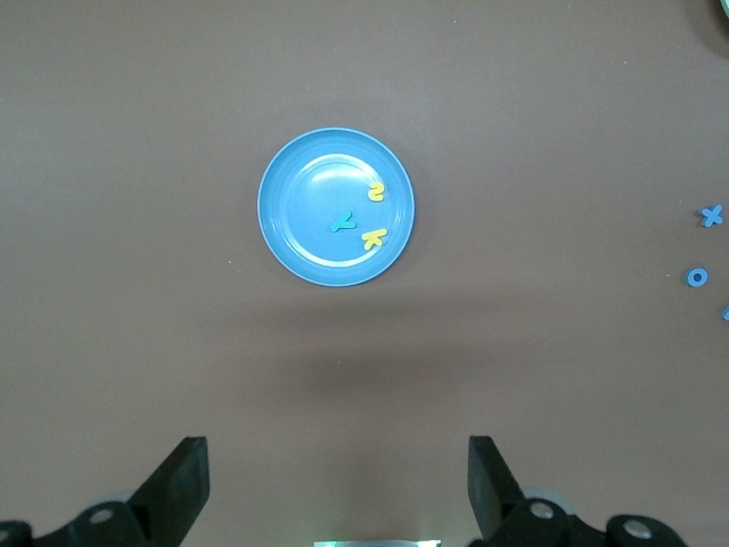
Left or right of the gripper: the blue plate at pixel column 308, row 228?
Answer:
Aligning the TCP with the blue plate at pixel column 308, row 228 requires a shift to the left.
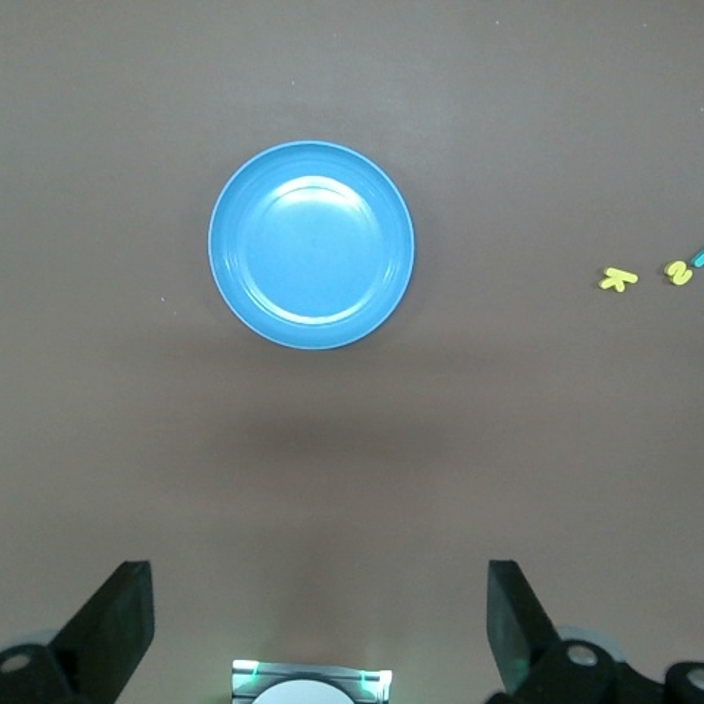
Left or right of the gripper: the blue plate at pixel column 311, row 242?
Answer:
Aligning the TCP with the blue plate at pixel column 311, row 242 requires a shift to the left.
